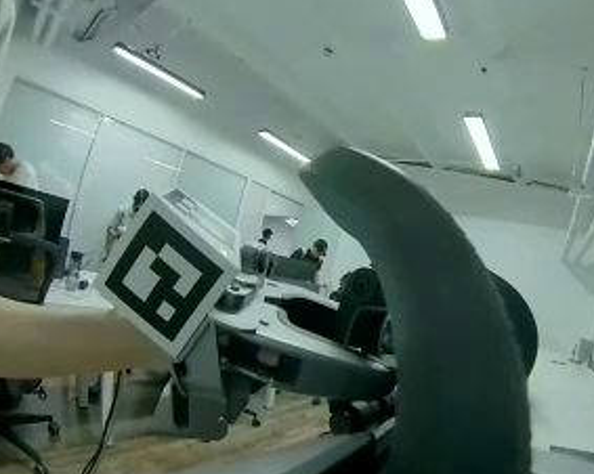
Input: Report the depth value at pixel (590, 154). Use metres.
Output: about 1.12 metres
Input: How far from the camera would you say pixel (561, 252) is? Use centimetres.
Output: about 323 centimetres
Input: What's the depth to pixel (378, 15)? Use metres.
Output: about 2.56 metres
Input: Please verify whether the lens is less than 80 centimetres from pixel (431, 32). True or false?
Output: false
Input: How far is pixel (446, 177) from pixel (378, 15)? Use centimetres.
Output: about 296 centimetres
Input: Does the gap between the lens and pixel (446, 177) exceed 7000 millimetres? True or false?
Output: false
